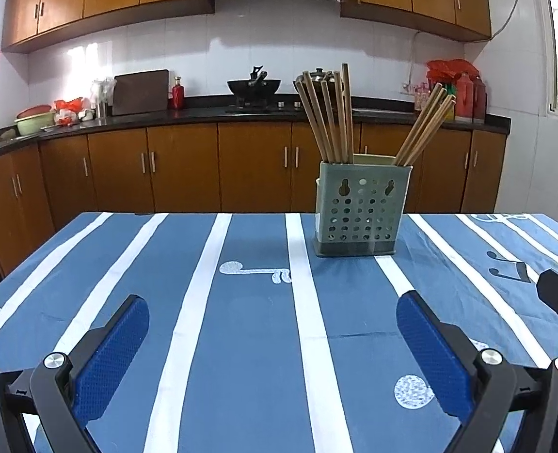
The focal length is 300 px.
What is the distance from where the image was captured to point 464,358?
0.218 feet

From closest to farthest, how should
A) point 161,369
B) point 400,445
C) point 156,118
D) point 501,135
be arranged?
point 400,445 < point 161,369 < point 156,118 < point 501,135

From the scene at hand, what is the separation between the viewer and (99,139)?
4.487ft

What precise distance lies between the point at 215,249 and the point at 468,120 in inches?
81.23

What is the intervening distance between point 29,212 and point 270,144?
1.447 metres

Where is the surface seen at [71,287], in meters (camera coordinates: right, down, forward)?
(-0.282, 0.088, 0.334)

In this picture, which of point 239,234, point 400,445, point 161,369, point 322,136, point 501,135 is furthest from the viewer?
point 501,135

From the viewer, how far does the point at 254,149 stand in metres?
1.497

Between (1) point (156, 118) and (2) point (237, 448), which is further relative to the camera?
(1) point (156, 118)

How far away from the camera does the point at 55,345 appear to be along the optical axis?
238 millimetres

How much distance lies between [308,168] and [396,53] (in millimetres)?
1244

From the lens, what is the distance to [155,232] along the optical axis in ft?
1.637

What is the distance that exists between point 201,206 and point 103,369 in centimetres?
157.5

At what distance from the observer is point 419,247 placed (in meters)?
0.471

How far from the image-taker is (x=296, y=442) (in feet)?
0.605

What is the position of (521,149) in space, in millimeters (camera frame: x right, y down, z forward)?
(1637, -486, 1473)

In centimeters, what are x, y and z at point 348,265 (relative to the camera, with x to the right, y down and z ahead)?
(10.1, 5.6, 42.3)

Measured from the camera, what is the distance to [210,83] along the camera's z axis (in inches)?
71.99

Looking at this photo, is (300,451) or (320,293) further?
(320,293)

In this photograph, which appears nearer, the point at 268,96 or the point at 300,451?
the point at 300,451

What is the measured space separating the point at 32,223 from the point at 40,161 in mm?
382

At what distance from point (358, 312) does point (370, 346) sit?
55 millimetres

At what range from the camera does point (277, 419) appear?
0.669 feet
